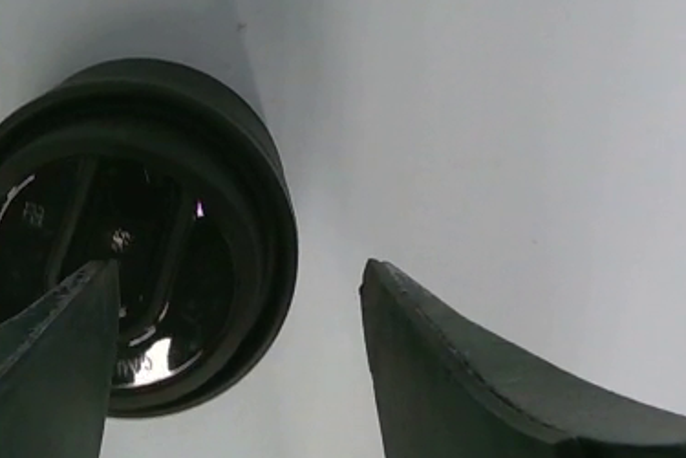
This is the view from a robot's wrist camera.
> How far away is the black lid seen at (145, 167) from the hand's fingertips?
1.3 inches.
